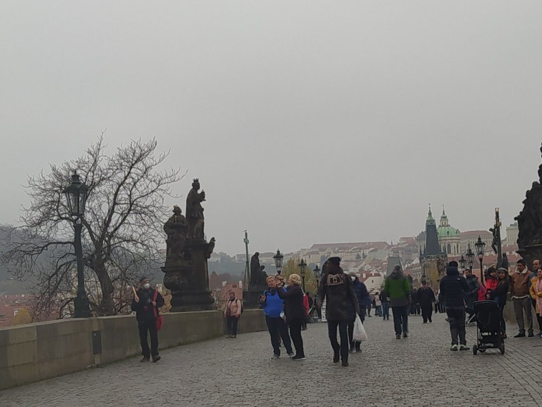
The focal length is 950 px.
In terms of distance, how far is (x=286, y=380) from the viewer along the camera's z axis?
13.8 meters

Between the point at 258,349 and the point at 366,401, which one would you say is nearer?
the point at 366,401

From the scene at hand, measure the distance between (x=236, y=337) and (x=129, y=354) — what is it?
354 inches

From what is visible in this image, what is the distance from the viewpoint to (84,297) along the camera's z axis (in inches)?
822

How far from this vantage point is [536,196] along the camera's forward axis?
1313 inches

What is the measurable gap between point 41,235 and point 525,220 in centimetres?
2375

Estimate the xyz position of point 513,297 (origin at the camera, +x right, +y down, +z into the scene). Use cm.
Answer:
(591, 229, 2279)

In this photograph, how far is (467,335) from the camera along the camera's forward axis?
26.0 metres

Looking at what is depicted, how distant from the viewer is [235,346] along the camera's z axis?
24812 millimetres

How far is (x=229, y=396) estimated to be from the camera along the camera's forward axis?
11.9 metres

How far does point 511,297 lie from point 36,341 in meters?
13.1

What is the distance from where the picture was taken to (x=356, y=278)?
25186mm

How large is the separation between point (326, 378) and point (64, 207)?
104 feet

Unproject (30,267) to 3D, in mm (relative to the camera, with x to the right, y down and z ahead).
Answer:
(-11398, 3096, 45999)

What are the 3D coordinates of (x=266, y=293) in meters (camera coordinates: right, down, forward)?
(-0.09, 1.97, 20.56)

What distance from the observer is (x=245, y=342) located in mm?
26374

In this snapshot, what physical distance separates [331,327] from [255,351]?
16.9 ft

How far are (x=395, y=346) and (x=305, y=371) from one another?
6.15 meters

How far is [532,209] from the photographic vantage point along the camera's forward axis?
3340 cm
